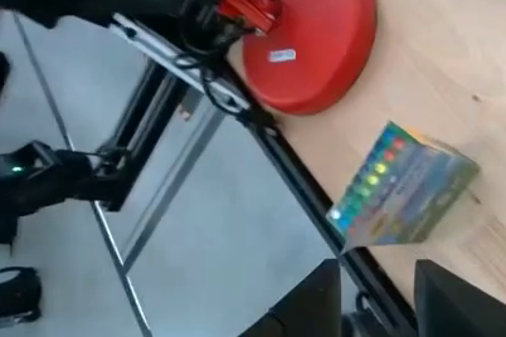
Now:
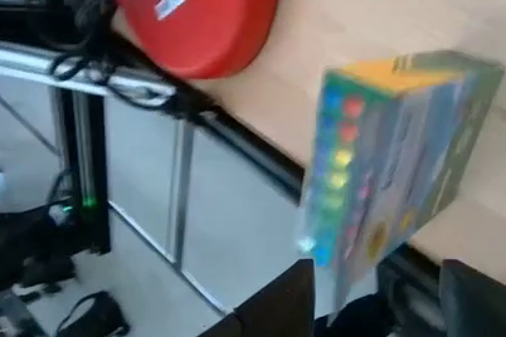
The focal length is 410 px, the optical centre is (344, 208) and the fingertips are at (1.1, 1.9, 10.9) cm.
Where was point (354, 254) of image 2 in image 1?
[365, 226]
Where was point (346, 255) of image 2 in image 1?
[360, 225]
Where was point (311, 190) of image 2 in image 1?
[355, 179]
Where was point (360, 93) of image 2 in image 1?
[405, 137]
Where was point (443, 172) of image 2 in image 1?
[426, 211]
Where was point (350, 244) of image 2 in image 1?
[365, 219]
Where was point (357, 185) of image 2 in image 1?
[384, 184]
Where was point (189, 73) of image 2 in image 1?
[270, 102]
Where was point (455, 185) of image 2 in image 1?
[427, 230]
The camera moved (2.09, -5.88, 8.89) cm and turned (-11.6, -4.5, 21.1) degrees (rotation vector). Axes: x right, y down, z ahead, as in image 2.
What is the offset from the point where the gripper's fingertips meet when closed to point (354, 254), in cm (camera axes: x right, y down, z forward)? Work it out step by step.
Same point in image 1: (365, 226)
Lens distortion: small
Without the rotation = (365, 226) rotated by (11.6, 4.5, -21.1) degrees = (387, 129)
Parallax in y = 129 − 254 = -125 px
Pixels from centre = 129 − 208 = -79 px
Depth = (focal length × move down − pixels from centre × move ahead) / parallax = (410 × (-5.88) − (-79) × 8.89) / (-125) = (-2410.8 − (-702.31)) / (-125) = -1708.49 / (-125) = 13.7 cm
Right of the camera = (x − centre x) × depth / focal length = (354 − 344) × 13.7 / 410 = 0.3 cm
Down from the camera = (y − centre y) × depth / focal length = (254 − 208) × 13.7 / 410 = 1.5 cm
From the fingertips = (right, down, depth) − fingertips = (0.3, 1.5, 13.7) − (1.1, 1.9, 10.9) = (-0.8, -0.4, 2.8) cm
Would the fingertips close on that exact spot? no
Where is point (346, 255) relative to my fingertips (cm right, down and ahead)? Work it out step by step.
Same point in image 1: (360, 225)
Lens distortion: small
Without the rotation = (360, 225) rotated by (11.6, 4.5, -21.1) degrees = (382, 130)
Parallax in y = 130 − 255 = -125 px
Pixels from centre = 130 − 208 = -78 px
Depth = (focal length × move down − pixels from centre × move ahead) / parallax = (410 × (-5.88) − (-78) × 8.89) / (-125) = (-2410.8 − (-693.42)) / (-125) = -1717.38 / (-125) = 13.7 cm
Right of the camera = (x − centre x) × depth / focal length = (346 − 344) × 13.7 / 410 = 0.1 cm
Down from the camera = (y − centre y) × depth / focal length = (255 − 208) × 13.7 / 410 = 1.6 cm
From the fingertips = (right, down, depth) − fingertips = (0.1, 1.6, 13.7) − (1.1, 1.9, 10.9) = (-1.0, -0.3, 2.8) cm
Would the fingertips close on that exact spot? no
